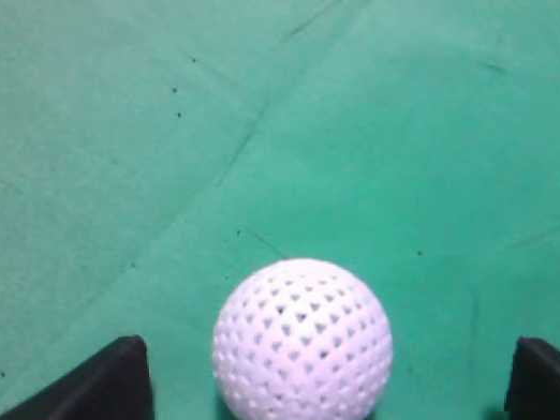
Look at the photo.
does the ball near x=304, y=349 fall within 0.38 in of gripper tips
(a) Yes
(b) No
(b) No

